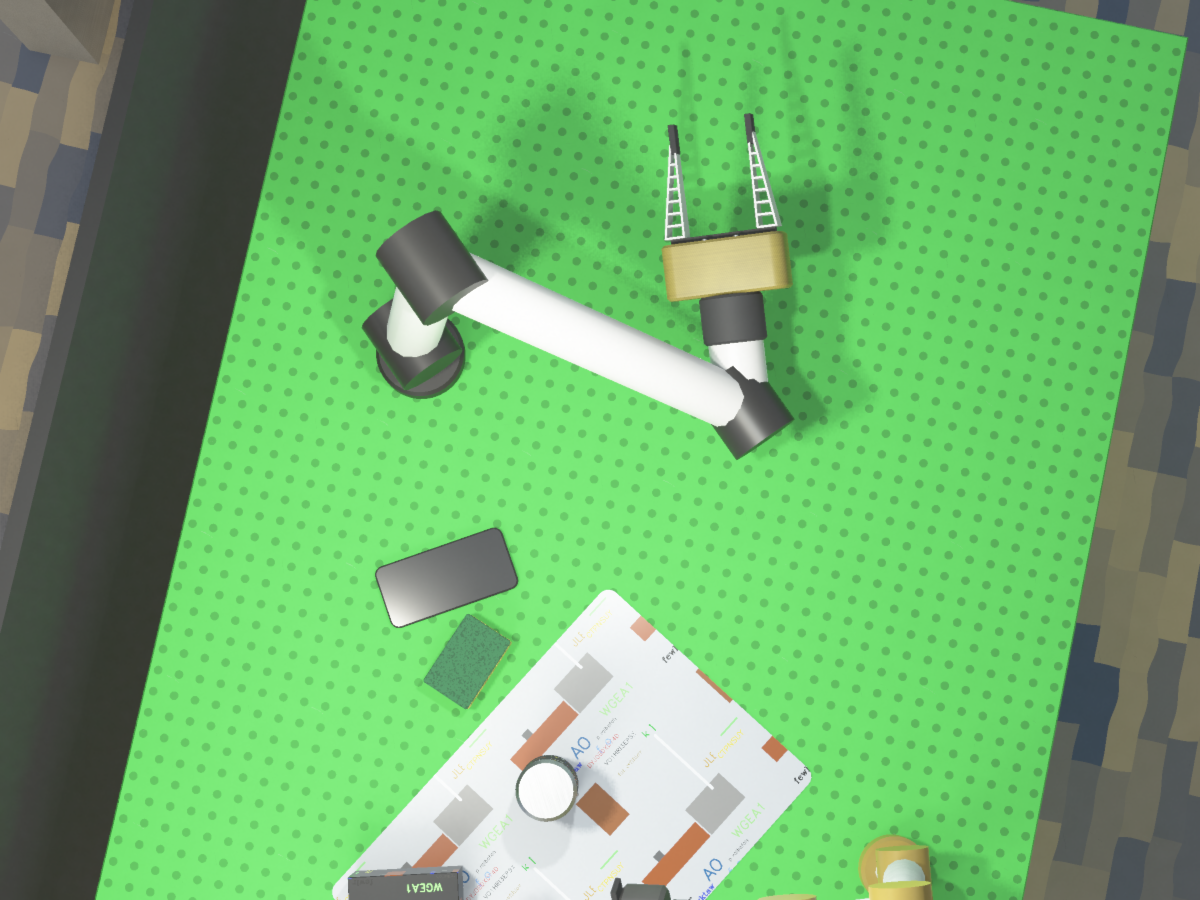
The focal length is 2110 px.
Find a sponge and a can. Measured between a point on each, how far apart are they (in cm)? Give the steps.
Sponge: at (467, 661), depth ≈ 235.1 cm
Can: at (547, 788), depth ≈ 225.1 cm
Difference in the image plane ≈ 15.5 cm
Depth difference = 235.1 - 225.1 = 10.0 cm
Straight-line distance = √(difference in the image plane² + depth difference²) = √(15.5² + 10.0²) = 18.4 cm
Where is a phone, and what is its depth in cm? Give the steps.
Position in the image: (446, 577)
Edge pixels: (383, 599), (509, 556)
Apparent size = √((509 - 383)² + (599 - 556)²) = 133 px
Actual size ≈ 15.0 cm
Depth = focal length · actual size / apparent size = 2110 · 15.0 / 133 = 238.0 cm
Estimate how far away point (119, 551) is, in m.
2.564
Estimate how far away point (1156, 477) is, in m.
3.151
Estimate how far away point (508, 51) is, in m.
2.459
